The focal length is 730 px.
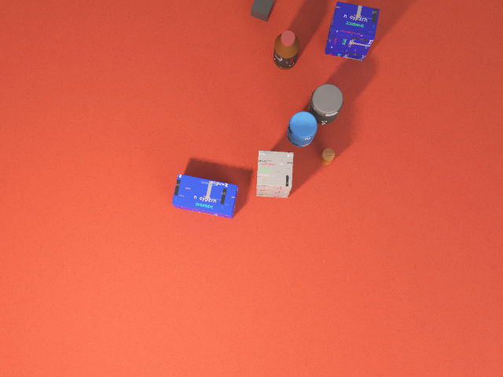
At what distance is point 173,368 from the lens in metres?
1.63

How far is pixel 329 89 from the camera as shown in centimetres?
160.3

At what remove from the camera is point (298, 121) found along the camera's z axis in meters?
1.60

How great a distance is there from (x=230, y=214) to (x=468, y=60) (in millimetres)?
671

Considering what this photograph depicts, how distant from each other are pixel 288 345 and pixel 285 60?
63.8 centimetres

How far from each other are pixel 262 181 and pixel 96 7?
24.58 inches

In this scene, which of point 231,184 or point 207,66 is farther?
point 207,66

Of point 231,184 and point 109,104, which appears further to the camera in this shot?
point 109,104

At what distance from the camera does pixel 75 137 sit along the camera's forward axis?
5.584 feet

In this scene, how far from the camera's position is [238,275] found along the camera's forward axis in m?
1.66

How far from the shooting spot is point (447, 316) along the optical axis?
1.65m

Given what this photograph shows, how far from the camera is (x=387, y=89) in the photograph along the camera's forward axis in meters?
1.72

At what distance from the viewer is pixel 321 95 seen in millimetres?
1602

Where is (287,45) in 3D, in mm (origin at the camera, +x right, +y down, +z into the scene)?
(78, -309, 1592)

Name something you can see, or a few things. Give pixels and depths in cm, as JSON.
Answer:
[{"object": "jar", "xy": [325, 103], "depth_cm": 159.9}]

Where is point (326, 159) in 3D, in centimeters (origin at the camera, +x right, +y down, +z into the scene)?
(16.7, -6.4, 163.3)

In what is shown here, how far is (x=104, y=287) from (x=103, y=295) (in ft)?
0.06

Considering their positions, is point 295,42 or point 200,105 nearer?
point 295,42
